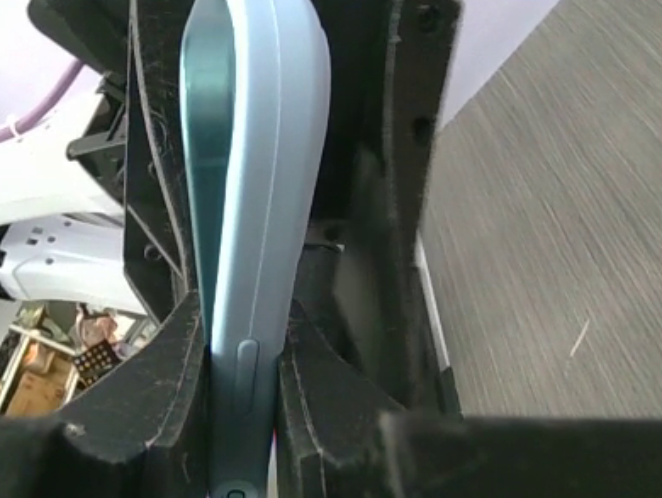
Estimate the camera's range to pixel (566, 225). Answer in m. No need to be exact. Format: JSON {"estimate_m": 0.47}
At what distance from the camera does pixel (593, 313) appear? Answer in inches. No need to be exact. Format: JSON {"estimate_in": 16}
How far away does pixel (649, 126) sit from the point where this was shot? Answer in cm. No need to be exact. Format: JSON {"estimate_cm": 44}
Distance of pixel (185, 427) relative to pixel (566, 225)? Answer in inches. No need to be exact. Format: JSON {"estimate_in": 17}
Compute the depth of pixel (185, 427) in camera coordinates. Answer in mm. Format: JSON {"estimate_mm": 78}
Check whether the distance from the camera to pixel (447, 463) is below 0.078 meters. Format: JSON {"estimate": true}
